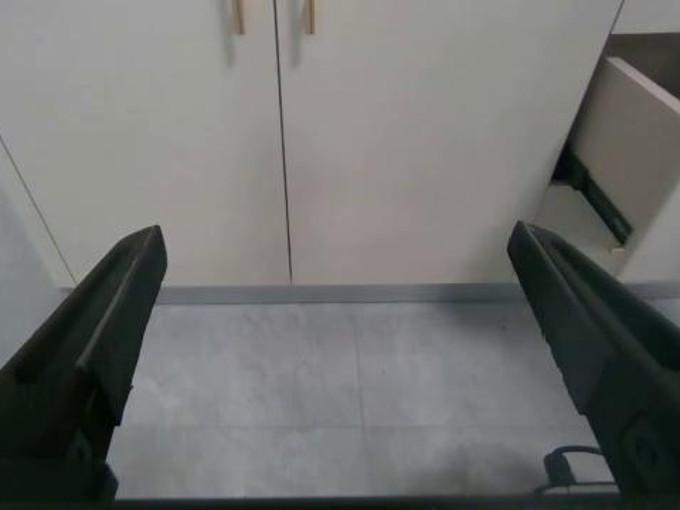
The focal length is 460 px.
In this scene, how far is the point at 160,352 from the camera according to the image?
3.022ft

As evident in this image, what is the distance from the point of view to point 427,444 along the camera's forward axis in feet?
2.64

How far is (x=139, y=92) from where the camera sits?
61.4cm

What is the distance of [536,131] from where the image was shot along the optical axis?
0.70 meters

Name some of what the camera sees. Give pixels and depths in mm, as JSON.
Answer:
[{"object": "cabinet doors", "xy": [272, 128], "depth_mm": 669}]

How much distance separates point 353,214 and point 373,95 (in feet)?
0.70

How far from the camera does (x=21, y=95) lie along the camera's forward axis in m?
0.60

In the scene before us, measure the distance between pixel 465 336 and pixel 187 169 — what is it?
2.099 ft

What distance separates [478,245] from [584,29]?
37.7cm

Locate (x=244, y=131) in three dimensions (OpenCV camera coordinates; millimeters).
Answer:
(-140, -181, 668)

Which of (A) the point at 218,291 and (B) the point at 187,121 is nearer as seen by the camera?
(B) the point at 187,121

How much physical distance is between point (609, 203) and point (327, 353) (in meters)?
0.56

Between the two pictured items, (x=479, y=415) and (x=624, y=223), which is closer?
(x=624, y=223)

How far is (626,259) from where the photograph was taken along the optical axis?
2.031 ft

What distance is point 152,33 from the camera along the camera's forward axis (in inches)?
22.18

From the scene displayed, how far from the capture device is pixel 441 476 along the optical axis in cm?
76.7

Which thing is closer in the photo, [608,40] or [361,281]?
[608,40]

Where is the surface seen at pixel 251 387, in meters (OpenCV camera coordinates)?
(-0.171, 0.255, 0.874)
